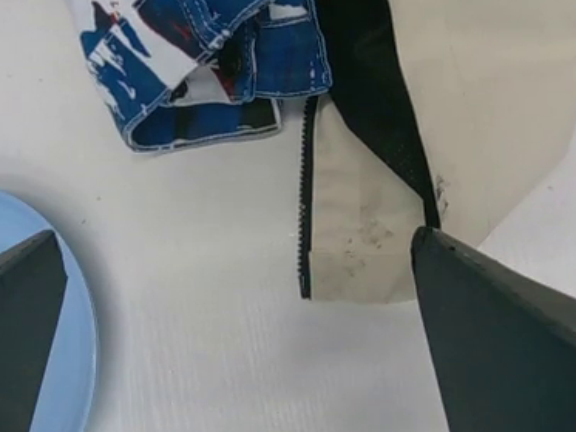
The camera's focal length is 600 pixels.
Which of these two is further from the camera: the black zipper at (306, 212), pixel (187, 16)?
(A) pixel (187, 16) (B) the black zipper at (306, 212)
B
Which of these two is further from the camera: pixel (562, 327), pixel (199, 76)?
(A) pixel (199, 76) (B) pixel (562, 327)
A
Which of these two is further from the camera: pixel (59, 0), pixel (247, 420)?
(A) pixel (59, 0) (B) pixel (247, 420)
A
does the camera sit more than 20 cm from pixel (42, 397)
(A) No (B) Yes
B
